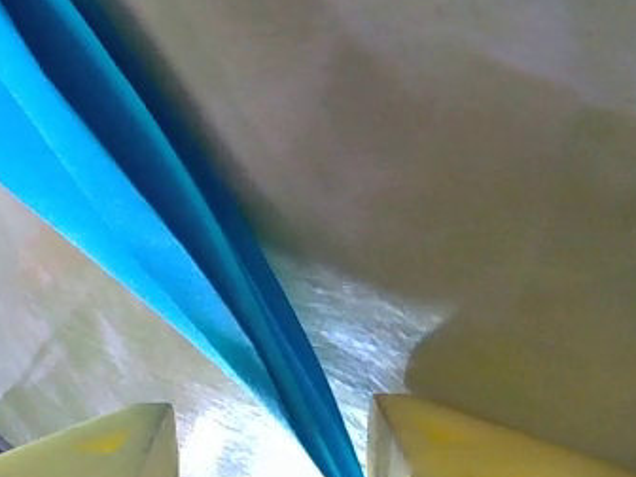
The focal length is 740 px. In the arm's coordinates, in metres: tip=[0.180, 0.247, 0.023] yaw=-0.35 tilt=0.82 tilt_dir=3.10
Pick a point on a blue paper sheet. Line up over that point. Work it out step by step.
Blue paper sheet: at (35, 86)
Where the gripper would land: (278, 425)
Error right in the picture ≈ -0.040 m
Error up in the picture ≈ 0.034 m
Picture right, in the arm's axes = (cos(yaw), sin(yaw)) = (cos(-0.35), sin(-0.35)) = (0.939, -0.343)
Picture up, in the arm's axes = (-sin(yaw), cos(yaw)) = (0.343, 0.939)
Move = error right * picture right + error up * picture up = -0.040 * (0.939, -0.343) + 0.034 * (0.343, 0.939) = (-0.026, 0.046) m
New position = tip + move = (0.180, 0.247) + (-0.026, 0.046) = (0.154, 0.293) m
Length of the move = sqrt((-0.026)^2 + 0.046^2) = 0.053 m
Already lined up (within 0.02 m)? 0.053 >= 0.02, so no
